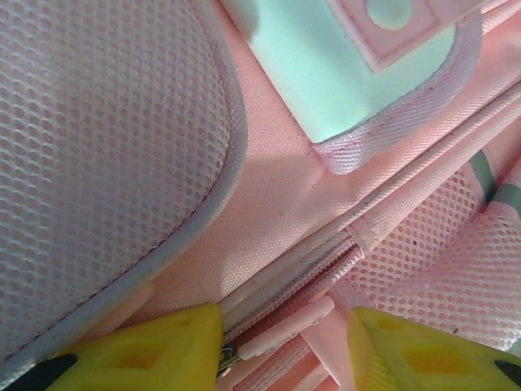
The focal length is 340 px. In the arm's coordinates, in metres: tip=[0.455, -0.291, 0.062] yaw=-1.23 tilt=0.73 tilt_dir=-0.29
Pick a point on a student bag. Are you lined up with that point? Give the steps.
Student bag: at (288, 208)
Going straight down, the gripper lands at: (283, 323)
Gap right in the image ~ 0.000 m
Gap up in the image ~ 0.032 m
Image right, in the arm's axes = (cos(yaw), sin(yaw)) = (cos(-1.23), sin(-1.23)) = (0.334, -0.942)
Image up, in the arm's axes = (-sin(yaw), cos(yaw)) = (0.942, 0.334)
Move = gap right * image right + gap up * image up = 0.000 * (0.334, -0.942) + 0.032 * (0.942, 0.334) = (0.030, 0.011) m
New position = tip + move = (0.455, -0.291) + (0.030, 0.011) = (0.485, -0.280) m
Distance to move = sqrt(0.030**2 + 0.011**2) = 0.032 m
Lined up (within 0.02 m)? 0.032 >= 0.02, so no
